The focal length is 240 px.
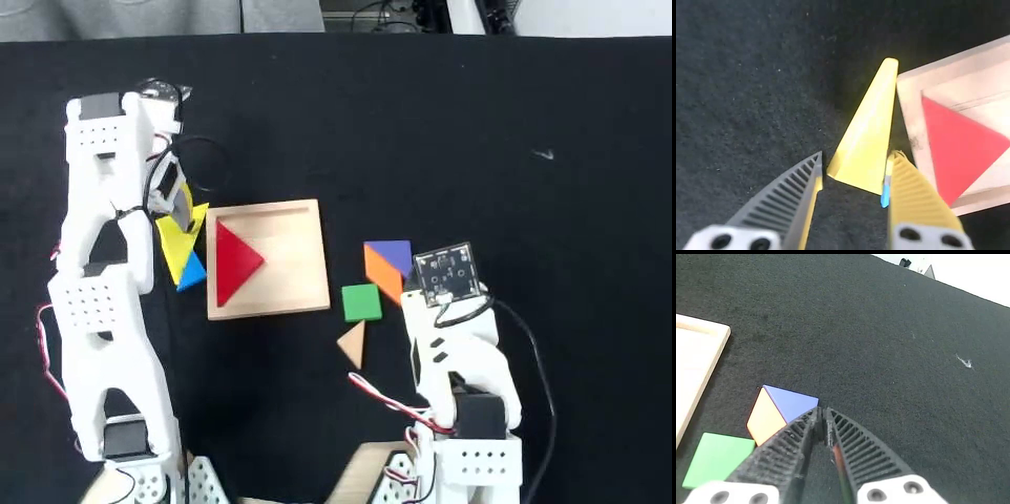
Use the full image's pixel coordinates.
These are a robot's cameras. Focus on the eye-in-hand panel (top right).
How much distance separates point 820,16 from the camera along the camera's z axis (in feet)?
0.34

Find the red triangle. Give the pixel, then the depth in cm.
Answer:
(952,148), 14.8 cm

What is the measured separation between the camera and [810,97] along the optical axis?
0.406 feet

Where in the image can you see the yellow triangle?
(866, 137)

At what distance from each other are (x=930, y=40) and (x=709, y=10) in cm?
9.9

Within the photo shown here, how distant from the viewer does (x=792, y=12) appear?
10.2 centimetres

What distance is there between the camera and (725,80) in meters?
0.12

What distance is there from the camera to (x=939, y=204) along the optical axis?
0.09 m

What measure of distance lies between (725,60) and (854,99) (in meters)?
0.07

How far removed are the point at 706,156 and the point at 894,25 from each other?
0.13 metres

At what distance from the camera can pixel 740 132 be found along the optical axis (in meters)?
0.13

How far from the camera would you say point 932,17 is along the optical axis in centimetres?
10.7

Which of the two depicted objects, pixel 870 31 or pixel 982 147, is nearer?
pixel 870 31

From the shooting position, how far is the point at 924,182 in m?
0.10

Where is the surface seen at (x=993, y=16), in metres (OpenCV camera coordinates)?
(0.071, -0.048, 0.107)

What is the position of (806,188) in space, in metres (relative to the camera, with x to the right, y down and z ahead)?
(-0.013, 0.028, 0.100)

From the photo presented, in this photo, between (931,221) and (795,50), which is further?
(795,50)

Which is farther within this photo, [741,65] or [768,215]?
[741,65]
